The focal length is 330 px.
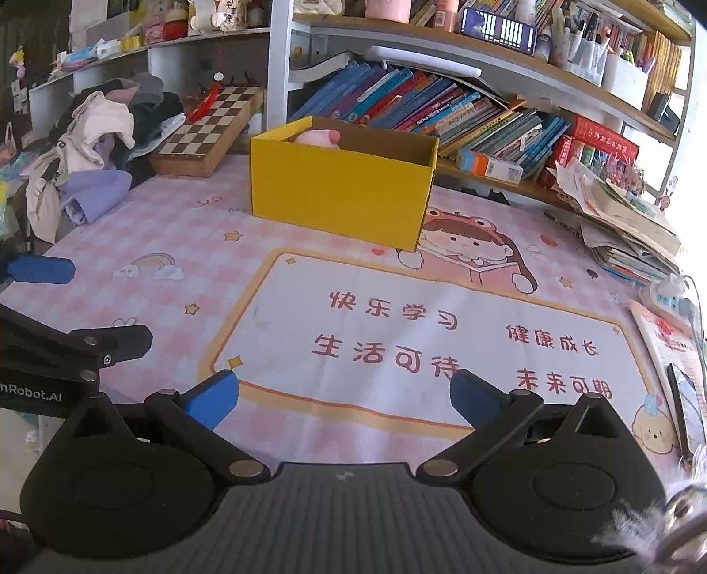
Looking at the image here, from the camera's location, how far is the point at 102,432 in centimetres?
6.3

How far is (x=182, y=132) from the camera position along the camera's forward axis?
578 millimetres

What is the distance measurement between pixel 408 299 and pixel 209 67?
1.002 m

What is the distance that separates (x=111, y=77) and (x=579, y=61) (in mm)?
1449

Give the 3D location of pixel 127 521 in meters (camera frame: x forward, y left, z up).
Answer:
(0.035, 0.035, -0.037)

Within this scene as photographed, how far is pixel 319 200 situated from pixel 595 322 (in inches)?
16.49

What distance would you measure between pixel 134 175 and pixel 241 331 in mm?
484

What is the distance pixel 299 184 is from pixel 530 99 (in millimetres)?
637

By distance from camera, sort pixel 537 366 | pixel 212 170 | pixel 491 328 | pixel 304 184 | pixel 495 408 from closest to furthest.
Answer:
pixel 495 408 < pixel 537 366 < pixel 491 328 < pixel 304 184 < pixel 212 170

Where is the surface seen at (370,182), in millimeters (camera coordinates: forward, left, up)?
(383, -33, 135)

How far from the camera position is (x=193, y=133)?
57.5cm

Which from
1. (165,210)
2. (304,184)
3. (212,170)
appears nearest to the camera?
(304,184)

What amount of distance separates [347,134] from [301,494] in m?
0.595

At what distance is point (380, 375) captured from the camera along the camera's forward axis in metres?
0.274

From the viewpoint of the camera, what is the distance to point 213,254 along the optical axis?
1.259ft

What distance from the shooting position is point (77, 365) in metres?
0.096

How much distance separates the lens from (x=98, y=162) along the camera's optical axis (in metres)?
0.462

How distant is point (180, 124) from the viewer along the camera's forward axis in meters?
0.586

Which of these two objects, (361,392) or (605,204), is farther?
(605,204)

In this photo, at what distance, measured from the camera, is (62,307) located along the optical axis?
0.930ft

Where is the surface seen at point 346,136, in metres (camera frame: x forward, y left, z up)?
(0.553, -0.007, 0.286)

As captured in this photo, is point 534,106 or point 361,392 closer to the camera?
point 361,392

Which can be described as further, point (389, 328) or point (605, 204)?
point (605, 204)
